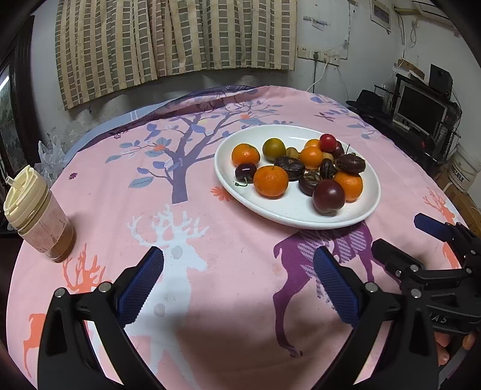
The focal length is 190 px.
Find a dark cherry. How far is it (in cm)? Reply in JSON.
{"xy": [245, 172], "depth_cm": 24.1}
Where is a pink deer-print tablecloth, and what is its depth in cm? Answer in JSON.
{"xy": [234, 234], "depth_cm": 19.7}
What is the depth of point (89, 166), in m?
0.302
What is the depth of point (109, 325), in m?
0.042
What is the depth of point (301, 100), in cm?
57.3
